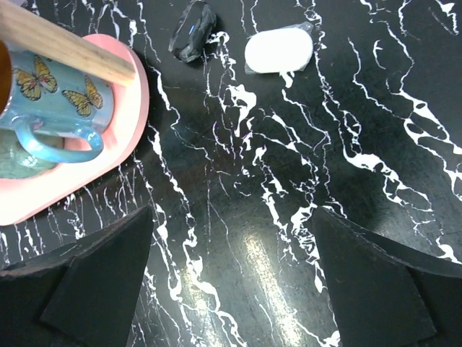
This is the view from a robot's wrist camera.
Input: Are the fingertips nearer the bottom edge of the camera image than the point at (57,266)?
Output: No.
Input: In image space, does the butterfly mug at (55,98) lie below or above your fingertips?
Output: In the photo, the butterfly mug at (55,98) is above the fingertips.
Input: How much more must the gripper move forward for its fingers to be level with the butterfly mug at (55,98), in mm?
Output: Around 159 mm to go.
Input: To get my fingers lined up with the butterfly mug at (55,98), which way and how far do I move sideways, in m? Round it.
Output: I'd say 0.18 m left.
